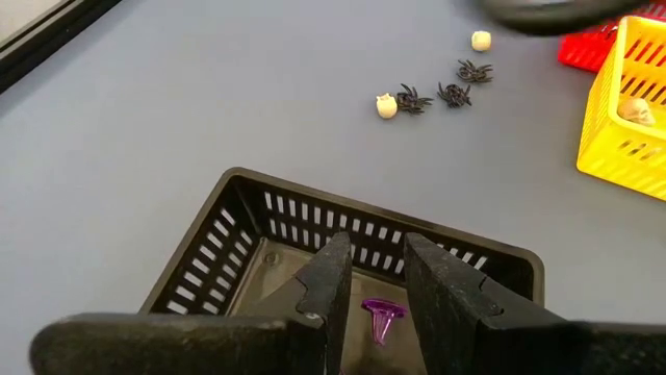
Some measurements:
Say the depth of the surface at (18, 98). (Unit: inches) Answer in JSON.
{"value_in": 11}

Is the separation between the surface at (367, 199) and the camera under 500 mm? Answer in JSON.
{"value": true}

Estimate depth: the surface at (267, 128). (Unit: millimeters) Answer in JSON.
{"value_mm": 254}

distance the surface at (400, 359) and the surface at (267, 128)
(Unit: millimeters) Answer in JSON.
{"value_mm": 178}

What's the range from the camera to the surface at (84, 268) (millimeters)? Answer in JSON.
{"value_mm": 200}

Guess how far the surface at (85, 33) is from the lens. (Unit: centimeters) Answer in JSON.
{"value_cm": 31}

